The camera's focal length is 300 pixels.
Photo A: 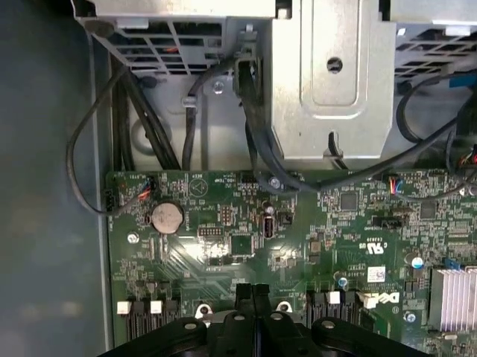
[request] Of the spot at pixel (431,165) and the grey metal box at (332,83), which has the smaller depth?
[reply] The grey metal box at (332,83).
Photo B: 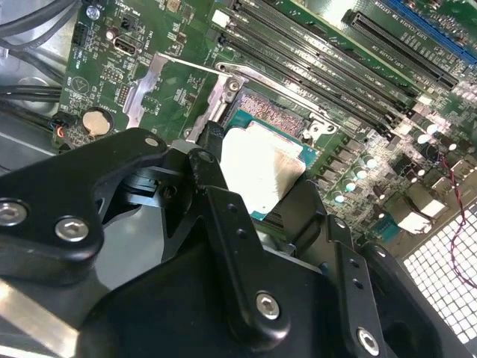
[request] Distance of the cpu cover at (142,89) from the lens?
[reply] 16.5 cm.
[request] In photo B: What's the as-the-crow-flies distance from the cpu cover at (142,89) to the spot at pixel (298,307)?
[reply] 14.0 cm.
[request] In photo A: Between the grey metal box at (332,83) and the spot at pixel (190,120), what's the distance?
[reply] 11.5 cm.
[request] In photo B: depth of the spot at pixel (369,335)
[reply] 6.9 cm.
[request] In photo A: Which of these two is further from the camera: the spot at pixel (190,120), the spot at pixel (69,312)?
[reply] The spot at pixel (190,120).
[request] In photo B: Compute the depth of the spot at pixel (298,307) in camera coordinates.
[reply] 7.5 cm.
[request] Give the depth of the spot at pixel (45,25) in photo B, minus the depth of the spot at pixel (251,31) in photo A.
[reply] 8.1 cm.
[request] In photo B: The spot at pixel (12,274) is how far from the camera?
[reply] 5.4 cm.
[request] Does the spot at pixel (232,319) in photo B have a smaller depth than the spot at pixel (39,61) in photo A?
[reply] Yes.
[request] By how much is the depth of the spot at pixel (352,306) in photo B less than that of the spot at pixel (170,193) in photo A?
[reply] 12.0 cm.
